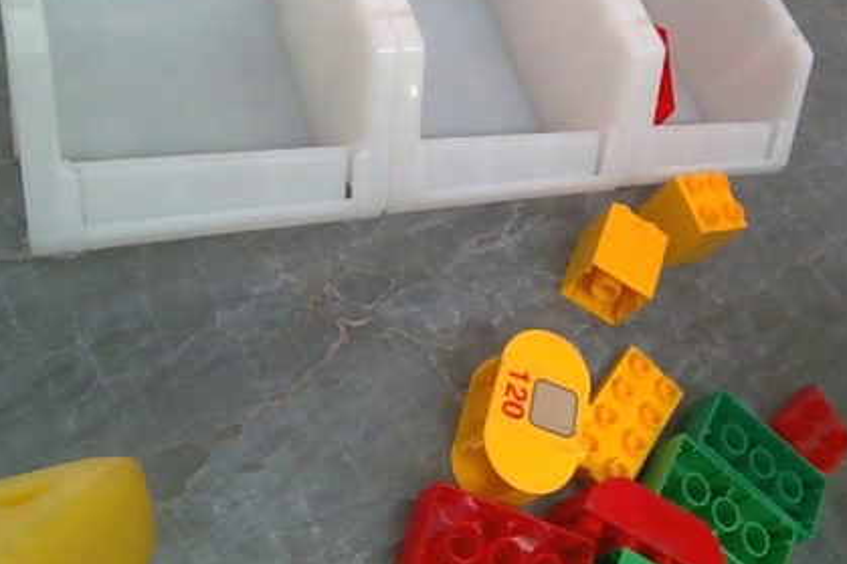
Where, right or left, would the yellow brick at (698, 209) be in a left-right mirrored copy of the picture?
left

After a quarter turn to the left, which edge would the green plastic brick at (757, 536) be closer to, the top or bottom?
top

